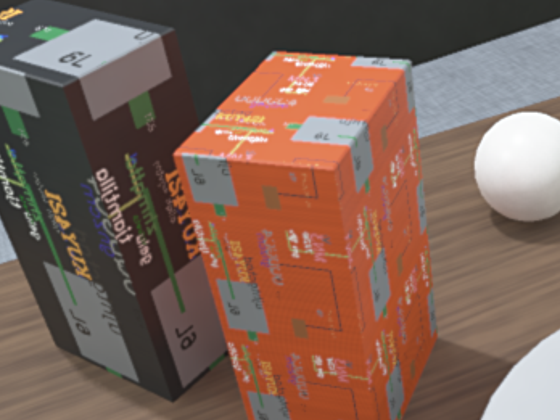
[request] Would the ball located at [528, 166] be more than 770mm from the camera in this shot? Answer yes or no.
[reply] No.
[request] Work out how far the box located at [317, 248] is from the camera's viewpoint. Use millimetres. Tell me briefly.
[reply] That's 368mm.
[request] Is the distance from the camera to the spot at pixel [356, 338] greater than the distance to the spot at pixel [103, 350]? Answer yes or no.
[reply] No.
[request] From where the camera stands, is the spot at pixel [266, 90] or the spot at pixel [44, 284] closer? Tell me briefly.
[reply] I'd say the spot at pixel [266, 90].
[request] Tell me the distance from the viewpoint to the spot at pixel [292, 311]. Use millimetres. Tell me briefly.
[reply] Estimated at 394mm.
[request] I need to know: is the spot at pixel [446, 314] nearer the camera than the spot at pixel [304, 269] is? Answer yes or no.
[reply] No.
